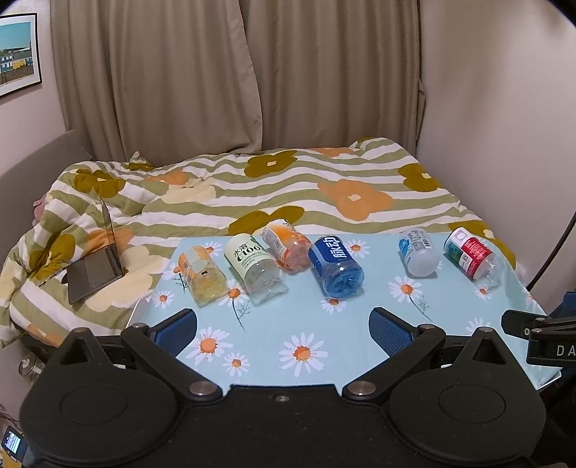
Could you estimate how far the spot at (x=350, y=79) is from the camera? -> 129.4 cm.
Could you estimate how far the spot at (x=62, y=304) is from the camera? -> 63.7 cm.
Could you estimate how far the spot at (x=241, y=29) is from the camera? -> 99.1 cm.
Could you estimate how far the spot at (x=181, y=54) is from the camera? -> 108.6 cm.
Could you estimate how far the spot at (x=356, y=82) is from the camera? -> 130.3 cm.
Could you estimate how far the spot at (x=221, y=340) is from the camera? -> 35.7 cm.
